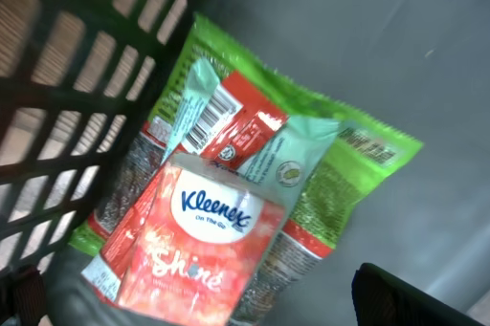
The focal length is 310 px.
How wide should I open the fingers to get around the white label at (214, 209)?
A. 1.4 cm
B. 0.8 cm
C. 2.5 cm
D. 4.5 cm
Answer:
C
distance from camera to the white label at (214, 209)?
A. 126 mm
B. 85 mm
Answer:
A
